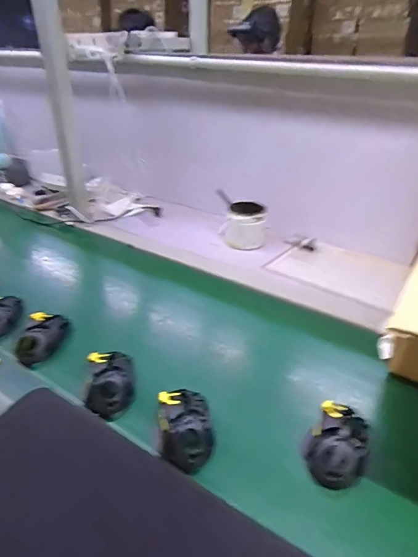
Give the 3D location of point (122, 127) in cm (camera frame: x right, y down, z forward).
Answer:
(-24.3, -42.2, 114.2)

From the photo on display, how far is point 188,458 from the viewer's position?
1.619ft

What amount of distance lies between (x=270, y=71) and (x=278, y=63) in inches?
1.06

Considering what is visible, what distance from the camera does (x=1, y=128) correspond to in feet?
4.33

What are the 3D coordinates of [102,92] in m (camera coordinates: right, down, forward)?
(-0.264, -0.458, 1.005)

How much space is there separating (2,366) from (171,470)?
333 mm

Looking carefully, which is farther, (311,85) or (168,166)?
(168,166)

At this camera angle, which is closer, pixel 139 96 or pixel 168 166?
pixel 139 96

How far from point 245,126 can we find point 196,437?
0.98 metres

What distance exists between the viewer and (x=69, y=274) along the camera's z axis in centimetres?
126.0

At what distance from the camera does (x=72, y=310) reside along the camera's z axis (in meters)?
1.35

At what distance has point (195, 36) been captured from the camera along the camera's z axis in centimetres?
133.0

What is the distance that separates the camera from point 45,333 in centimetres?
67.5

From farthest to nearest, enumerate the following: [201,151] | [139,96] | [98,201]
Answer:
[201,151], [98,201], [139,96]

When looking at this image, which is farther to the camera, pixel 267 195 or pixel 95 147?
pixel 267 195

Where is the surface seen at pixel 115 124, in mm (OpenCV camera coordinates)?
(-255, -420, 1114)

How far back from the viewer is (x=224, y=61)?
1049 mm

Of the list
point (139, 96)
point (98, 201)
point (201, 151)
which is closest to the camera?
point (139, 96)

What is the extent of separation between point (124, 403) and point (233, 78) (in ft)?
3.02

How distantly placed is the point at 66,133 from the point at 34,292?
1.641ft

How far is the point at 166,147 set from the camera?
4.197 ft

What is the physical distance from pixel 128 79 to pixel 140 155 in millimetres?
256

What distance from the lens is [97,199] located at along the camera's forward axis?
120.8 cm
